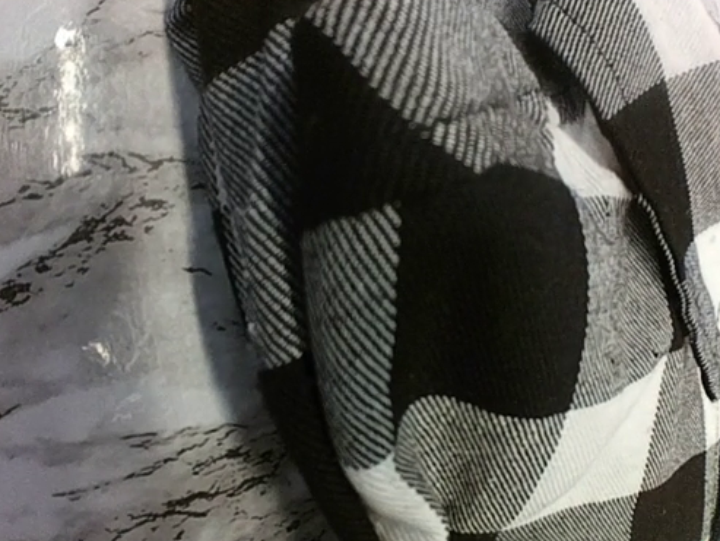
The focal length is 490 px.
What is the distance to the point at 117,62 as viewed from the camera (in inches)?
2.65

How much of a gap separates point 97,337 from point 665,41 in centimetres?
11.2

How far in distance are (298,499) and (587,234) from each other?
2.84 inches

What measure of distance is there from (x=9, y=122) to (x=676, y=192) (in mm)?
119

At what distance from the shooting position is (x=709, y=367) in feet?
0.355

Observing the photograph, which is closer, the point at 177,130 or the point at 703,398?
the point at 177,130

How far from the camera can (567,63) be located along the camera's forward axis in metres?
0.075

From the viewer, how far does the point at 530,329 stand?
6.4 cm

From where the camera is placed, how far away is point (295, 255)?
0.062 meters

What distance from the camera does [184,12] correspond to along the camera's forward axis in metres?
0.071

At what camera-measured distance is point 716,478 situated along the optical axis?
0.399ft

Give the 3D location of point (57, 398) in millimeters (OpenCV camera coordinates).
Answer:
(-47, 19, 65)

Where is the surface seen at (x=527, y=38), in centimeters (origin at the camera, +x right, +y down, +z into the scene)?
(2.9, -4.2, 7.8)

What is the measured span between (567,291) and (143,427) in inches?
2.73

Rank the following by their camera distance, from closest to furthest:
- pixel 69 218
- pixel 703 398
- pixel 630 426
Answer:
pixel 69 218 → pixel 630 426 → pixel 703 398

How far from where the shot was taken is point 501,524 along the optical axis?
7.7cm

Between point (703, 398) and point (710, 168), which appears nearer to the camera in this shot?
point (710, 168)

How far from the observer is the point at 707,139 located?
0.083 meters

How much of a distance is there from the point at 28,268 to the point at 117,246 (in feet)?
0.048

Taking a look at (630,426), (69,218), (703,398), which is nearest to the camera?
(69,218)

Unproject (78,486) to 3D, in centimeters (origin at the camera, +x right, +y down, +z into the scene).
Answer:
(-4.7, 3.4, 6.6)

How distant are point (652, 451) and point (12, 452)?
0.420 ft

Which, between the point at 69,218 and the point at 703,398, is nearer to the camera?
the point at 69,218
